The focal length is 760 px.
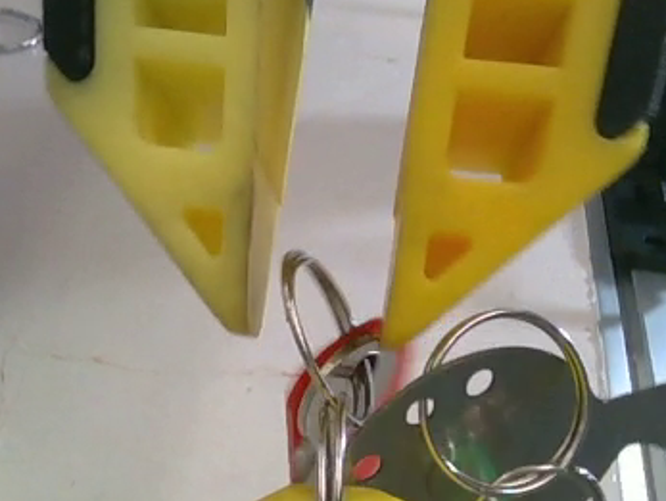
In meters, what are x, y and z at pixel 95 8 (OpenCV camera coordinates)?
(-0.027, -0.027, 0.083)

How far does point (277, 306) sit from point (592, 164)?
0.24 m

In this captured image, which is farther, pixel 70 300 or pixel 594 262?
pixel 594 262

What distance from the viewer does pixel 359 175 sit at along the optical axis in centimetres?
37.7

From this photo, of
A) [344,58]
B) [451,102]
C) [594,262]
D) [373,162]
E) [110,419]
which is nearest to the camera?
[451,102]

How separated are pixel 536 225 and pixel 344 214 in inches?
10.67

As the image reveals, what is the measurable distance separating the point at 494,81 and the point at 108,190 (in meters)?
0.30

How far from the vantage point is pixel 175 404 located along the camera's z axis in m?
0.27

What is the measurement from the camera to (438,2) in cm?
8.1

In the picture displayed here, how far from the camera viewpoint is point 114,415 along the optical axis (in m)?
0.27

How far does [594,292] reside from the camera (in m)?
0.33

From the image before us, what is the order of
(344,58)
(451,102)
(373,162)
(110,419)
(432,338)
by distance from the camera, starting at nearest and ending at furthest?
(451,102) < (110,419) < (432,338) < (373,162) < (344,58)

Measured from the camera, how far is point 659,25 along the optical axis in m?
0.08

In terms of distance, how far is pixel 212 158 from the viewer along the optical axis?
86 millimetres

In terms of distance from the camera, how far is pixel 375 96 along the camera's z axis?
0.43 meters

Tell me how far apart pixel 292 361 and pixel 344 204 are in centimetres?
9.8

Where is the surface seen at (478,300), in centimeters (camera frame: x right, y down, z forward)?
(6.1, 2.1, 32.1)

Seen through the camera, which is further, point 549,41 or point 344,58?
point 344,58

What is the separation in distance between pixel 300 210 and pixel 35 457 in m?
0.16

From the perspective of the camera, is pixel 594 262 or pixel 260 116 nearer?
pixel 260 116

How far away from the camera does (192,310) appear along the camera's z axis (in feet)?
1.00

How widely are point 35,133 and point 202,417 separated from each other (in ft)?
0.65

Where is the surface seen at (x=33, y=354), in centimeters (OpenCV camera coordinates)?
(-11.4, 3.9, 28.4)
